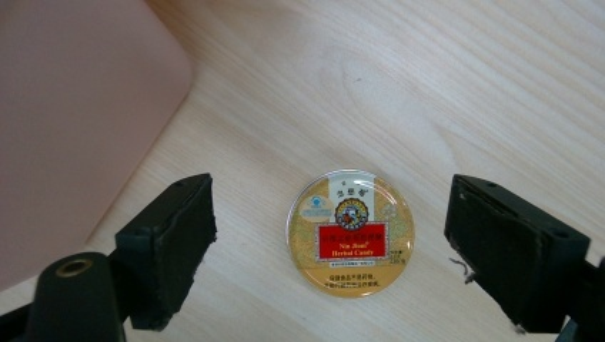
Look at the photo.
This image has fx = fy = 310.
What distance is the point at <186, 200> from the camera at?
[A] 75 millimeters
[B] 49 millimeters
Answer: [A] 75 millimeters
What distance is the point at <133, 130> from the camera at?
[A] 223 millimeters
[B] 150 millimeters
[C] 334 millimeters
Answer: [B] 150 millimeters
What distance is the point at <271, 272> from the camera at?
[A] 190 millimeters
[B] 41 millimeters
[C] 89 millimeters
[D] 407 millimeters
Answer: [A] 190 millimeters
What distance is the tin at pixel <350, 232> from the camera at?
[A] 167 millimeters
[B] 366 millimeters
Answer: [A] 167 millimeters
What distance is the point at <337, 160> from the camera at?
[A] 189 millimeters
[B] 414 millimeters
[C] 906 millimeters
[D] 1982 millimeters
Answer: [A] 189 millimeters
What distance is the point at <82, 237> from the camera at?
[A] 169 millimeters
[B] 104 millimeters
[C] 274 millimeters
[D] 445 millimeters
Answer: [A] 169 millimeters
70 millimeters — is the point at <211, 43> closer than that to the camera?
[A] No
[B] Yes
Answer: [A] No
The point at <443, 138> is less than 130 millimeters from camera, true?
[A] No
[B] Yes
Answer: [A] No
